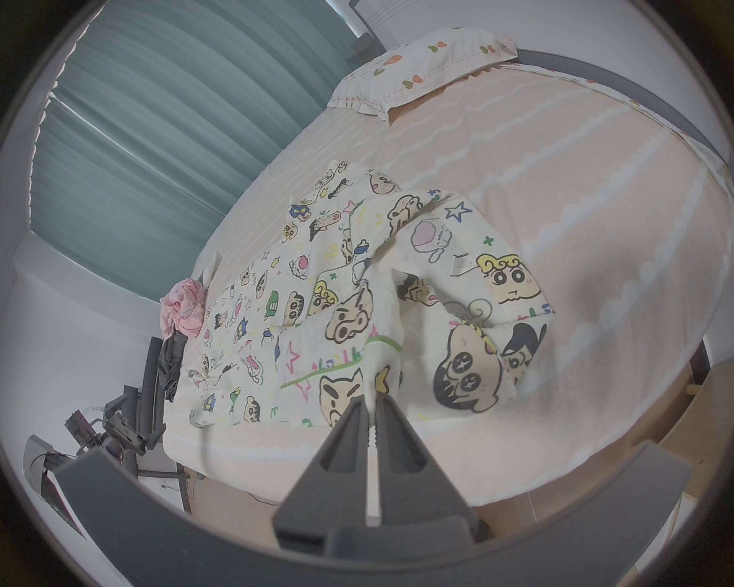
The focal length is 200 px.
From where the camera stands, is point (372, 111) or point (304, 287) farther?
point (372, 111)

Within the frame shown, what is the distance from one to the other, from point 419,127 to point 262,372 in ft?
1.46

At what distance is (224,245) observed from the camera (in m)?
0.73

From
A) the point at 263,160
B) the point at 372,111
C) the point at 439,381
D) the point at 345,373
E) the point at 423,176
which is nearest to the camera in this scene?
the point at 439,381

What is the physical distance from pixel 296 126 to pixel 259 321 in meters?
1.48

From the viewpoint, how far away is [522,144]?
0.504ft

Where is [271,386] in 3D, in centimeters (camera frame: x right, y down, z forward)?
(-11.2, 10.9, 20.5)

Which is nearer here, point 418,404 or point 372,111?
point 418,404

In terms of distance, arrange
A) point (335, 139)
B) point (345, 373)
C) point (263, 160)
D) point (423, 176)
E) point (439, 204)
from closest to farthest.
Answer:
1. point (345, 373)
2. point (439, 204)
3. point (423, 176)
4. point (335, 139)
5. point (263, 160)

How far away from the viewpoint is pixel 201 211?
126.5 centimetres

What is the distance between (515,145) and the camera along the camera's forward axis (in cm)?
15.8

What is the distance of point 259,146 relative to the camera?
3.582ft

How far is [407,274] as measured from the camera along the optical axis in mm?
131

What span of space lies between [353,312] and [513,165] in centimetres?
21.8

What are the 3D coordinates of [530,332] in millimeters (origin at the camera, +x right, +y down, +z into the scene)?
(94, 22, 93)

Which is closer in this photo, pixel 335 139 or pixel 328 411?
pixel 328 411

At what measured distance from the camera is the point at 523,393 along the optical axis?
97mm

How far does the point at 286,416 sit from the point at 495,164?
13.68 inches

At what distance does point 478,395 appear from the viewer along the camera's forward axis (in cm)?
8.8

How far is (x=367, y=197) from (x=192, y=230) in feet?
6.42

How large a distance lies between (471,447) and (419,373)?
0.07 metres

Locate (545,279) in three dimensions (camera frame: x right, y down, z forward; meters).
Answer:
(0.129, -0.011, 0.113)

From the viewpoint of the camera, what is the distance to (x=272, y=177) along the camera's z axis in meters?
0.72
